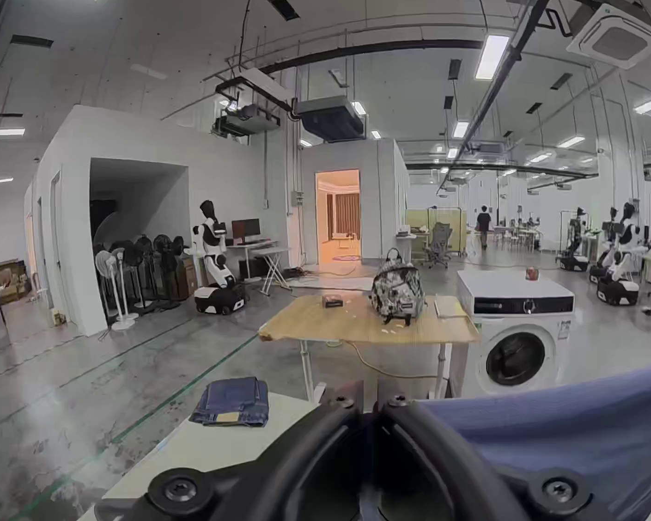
| viewer distance to the spot at (256, 438) | 0.68 metres |
| closer one (the spot at (490, 179), the spot at (406, 41)) | the spot at (406, 41) |
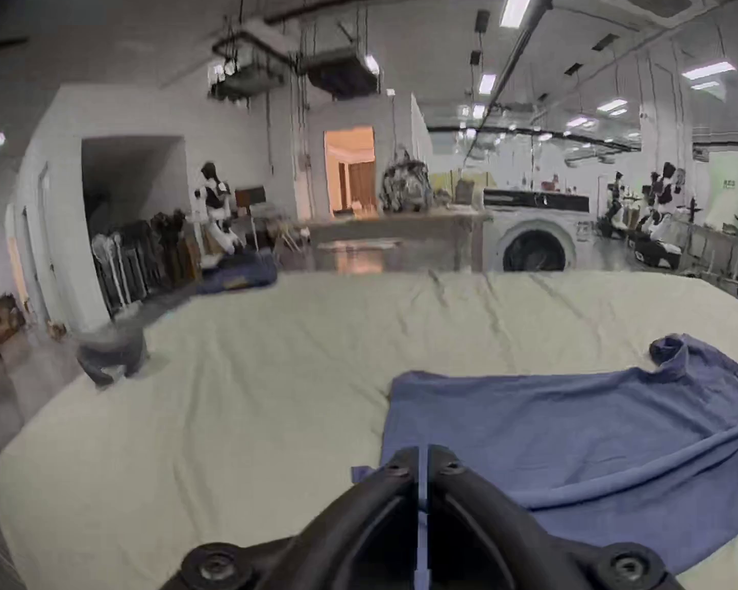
| viewer distance to the spot at (220, 254) | 3.43 metres |
| closer one (the spot at (202, 120), the spot at (431, 275)) | the spot at (431, 275) |
